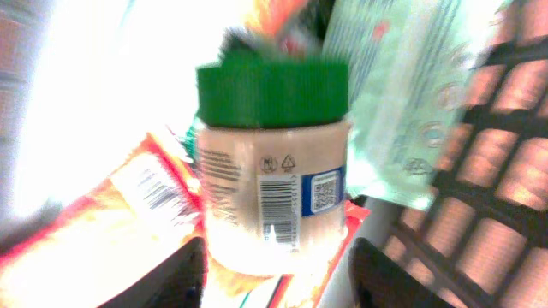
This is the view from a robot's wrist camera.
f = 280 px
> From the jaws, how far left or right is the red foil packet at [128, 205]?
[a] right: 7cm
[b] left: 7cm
b
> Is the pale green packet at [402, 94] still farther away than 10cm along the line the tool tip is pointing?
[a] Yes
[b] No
b
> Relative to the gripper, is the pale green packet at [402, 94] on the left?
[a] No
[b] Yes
a
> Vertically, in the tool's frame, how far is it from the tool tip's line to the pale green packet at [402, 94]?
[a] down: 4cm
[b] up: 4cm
b
